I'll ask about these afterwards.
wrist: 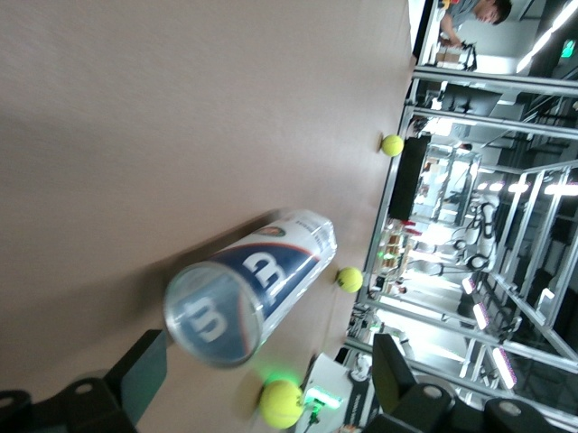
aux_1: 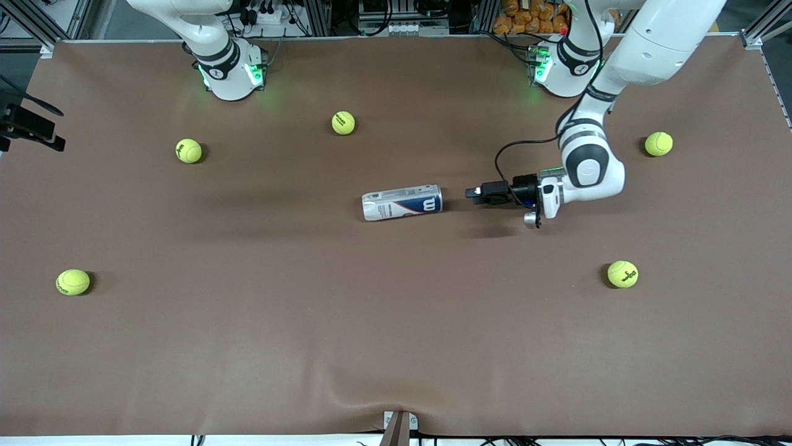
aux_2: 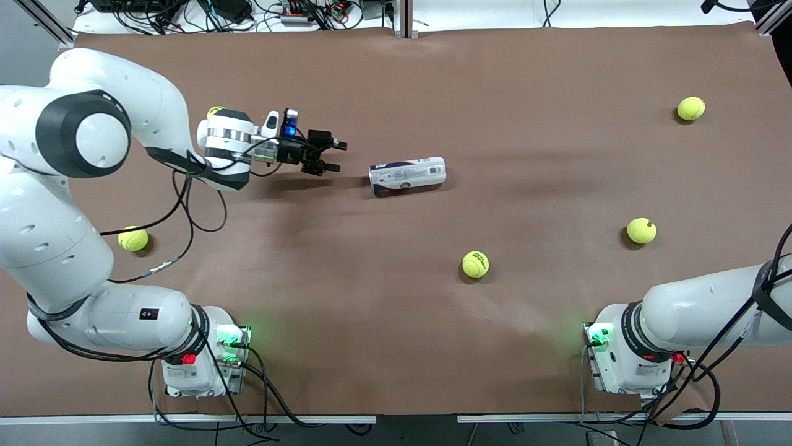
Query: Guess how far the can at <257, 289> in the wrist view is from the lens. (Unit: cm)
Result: 23.7
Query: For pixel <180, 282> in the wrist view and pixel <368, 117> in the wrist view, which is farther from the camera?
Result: pixel <368, 117> in the wrist view
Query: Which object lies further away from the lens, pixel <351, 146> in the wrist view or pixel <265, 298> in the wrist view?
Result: pixel <351, 146> in the wrist view
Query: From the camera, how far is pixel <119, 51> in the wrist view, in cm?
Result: 16.3
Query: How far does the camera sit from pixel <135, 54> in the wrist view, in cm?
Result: 17.1
